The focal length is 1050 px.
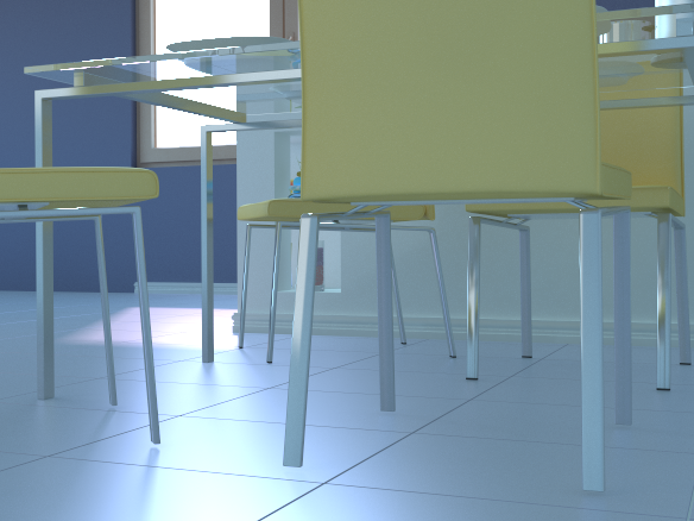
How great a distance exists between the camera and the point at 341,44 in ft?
4.22

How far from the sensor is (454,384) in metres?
2.08

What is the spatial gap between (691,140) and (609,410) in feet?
4.20

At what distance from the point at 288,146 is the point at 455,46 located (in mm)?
2125

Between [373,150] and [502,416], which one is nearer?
[373,150]

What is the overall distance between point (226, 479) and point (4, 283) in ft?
17.7

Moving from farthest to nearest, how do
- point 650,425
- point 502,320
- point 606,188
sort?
point 502,320
point 650,425
point 606,188

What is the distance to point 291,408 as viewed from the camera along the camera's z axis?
4.25ft

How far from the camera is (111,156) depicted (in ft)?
19.6

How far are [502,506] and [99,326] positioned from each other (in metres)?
2.60

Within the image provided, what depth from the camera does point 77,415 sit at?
5.51 feet

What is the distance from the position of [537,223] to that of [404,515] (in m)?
1.97

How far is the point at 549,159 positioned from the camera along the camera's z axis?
4.01ft

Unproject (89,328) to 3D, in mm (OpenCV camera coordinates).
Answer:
(-847, 226, 3416)

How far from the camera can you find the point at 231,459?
4.42 feet

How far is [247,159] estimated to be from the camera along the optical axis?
3.27 m

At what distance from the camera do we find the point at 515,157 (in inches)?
48.4

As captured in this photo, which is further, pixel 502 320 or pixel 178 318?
pixel 178 318

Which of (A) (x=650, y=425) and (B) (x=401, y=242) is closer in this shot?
(A) (x=650, y=425)

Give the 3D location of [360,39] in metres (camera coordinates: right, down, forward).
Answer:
(0.02, -0.27, 1.27)

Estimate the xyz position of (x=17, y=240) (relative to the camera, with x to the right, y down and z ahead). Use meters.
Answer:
(-1.99, -0.12, 6.23)

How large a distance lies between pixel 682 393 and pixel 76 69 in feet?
4.04

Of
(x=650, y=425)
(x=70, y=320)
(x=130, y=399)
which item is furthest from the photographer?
(x=70, y=320)
